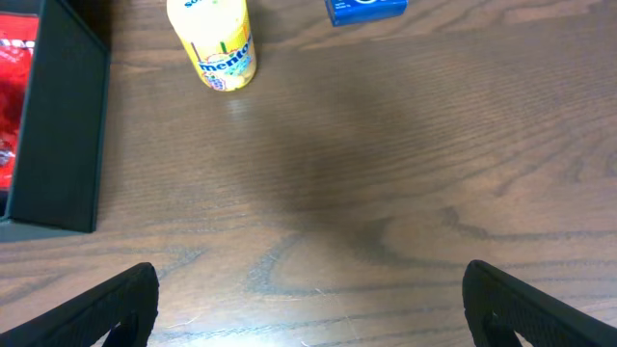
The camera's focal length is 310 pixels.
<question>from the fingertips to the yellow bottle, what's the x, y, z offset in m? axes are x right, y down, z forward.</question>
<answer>(-0.066, -0.138, 0.123)</answer>
